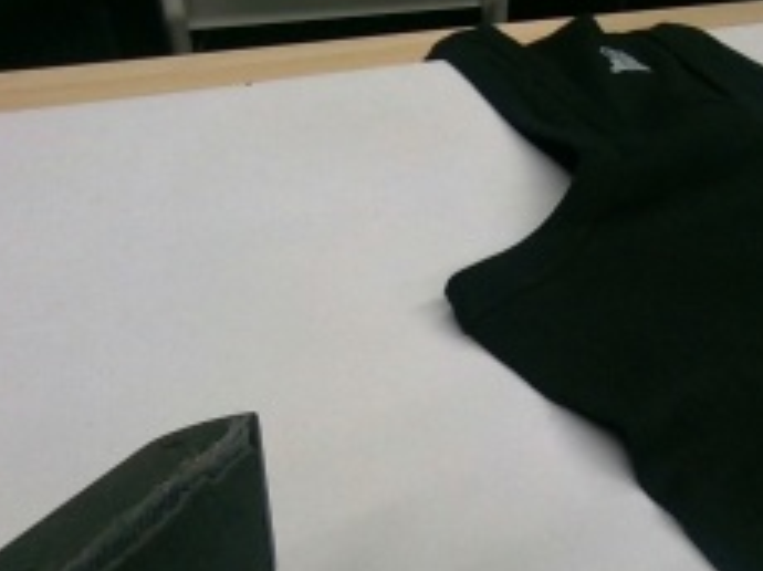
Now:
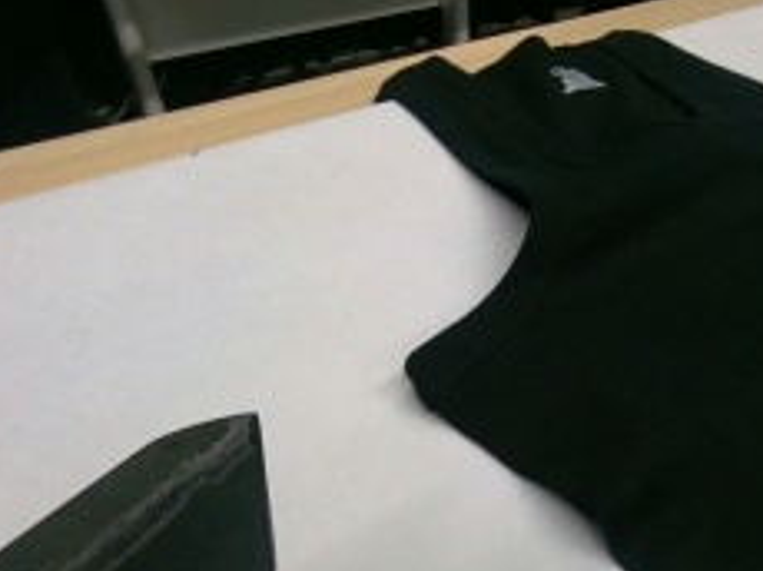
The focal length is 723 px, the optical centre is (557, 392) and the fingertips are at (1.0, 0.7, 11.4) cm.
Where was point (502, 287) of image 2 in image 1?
[542, 230]
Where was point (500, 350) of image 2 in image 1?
[538, 286]
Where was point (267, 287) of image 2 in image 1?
[311, 208]
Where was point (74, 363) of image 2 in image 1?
[118, 256]
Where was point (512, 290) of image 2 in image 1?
[552, 234]
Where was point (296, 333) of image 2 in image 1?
[338, 252]
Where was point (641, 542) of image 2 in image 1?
[666, 472]
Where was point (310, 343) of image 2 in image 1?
[351, 262]
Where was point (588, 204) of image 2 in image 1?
[632, 165]
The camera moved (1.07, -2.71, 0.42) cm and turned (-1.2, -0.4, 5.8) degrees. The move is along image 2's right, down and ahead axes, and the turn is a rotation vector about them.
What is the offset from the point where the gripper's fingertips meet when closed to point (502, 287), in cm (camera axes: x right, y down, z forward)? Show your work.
In image 1: (542, 230)
Lens distortion: small
With the camera's turn undone = (542, 230) rotated by (1.2, 0.4, -5.8) degrees = (530, 216)
Disparity in y = 216 - 287 = -71 px
Pixels from centre = 216 - 392 = -176 px
Depth = (focal length * move down - pixels from centre * move ahead) / disparity = (723 * (-2.71) - (-176) * 0.42) / (-71) = (-1959.33 - (-73.92)) / (-71) = -1885.41 / (-71) = 26.6 cm
Right of the camera = (x - centre x) * depth / focal length = (502 - 557) * 26.6 / 723 = -2.0 cm
Down from the camera = (y - centre y) * depth / focal length = (287 - 392) * 26.6 / 723 = -3.9 cm
Offset = (right, down, depth) - fingertips = (-2.0, -3.9, 26.6) - (1.0, 0.7, 11.4) = (-3.0, -4.6, 15.2) cm
Is that point where the fingertips would close? no
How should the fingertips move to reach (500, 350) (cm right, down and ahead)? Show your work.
In image 1: (538, 286)
Lens distortion: small
With the camera's turn undone = (538, 286) rotated by (1.2, 0.4, -5.8) degrees = (532, 273)
Disparity in y = 273 - 350 = -77 px
Pixels from centre = 273 - 392 = -119 px
Depth = (focal length * move down - pixels from centre * move ahead) / disparity = (723 * (-2.71) - (-119) * 0.42) / (-77) = (-1959.33 - (-49.98)) / (-77) = -1909.35 / (-77) = 24.8 cm
Right of the camera = (x - centre x) * depth / focal length = (500 - 557) * 24.8 / 723 = -2.0 cm
Down from the camera = (y - centre y) * depth / focal length = (350 - 392) * 24.8 / 723 = -1.4 cm
Offset = (right, down, depth) - fingertips = (-2.0, -1.4, 24.8) - (1.0, 0.7, 11.4) = (-3.0, -2.1, 13.4) cm
Is that point where the fingertips would close? no
